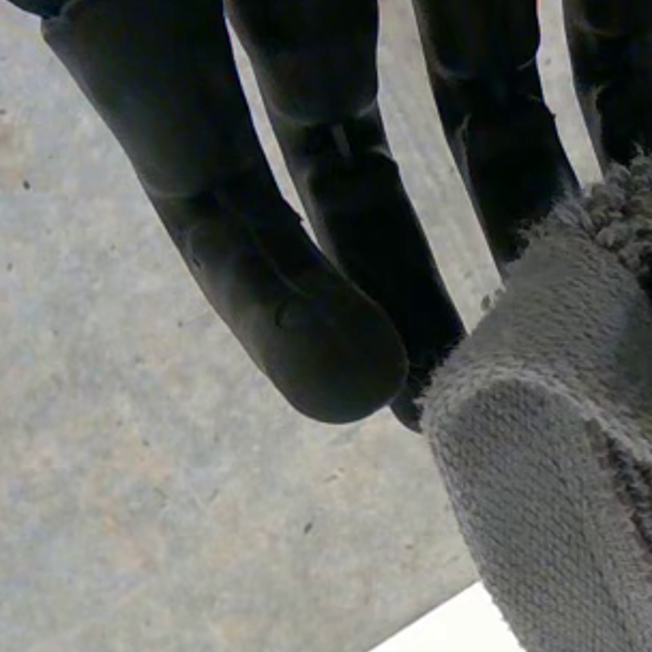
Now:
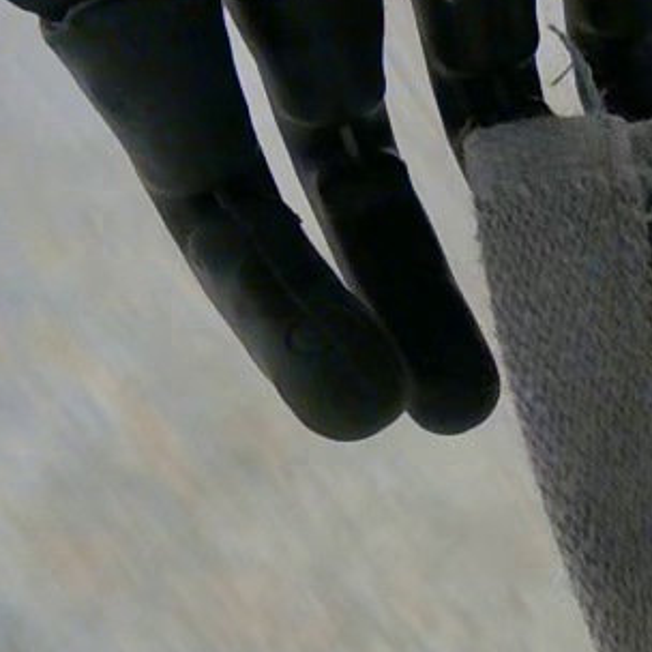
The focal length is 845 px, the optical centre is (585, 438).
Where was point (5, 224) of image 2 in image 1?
out of view
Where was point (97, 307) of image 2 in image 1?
out of view
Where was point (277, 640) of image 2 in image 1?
out of view
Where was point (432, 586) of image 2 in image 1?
[187, 339]
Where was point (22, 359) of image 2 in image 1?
out of view
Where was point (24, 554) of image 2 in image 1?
out of view
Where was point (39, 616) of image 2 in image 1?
out of view
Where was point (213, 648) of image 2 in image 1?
out of view
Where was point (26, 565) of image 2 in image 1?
out of view
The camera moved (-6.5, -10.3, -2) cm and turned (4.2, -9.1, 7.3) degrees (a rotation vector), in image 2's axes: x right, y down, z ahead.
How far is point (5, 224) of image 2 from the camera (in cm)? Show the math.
Same point in image 1: out of view, so can't triangulate
Depth by eye ≈ 55.5 cm
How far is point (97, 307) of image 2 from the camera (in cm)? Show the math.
Same point in image 1: out of view, so can't triangulate
Depth by eye ≈ 56.6 cm
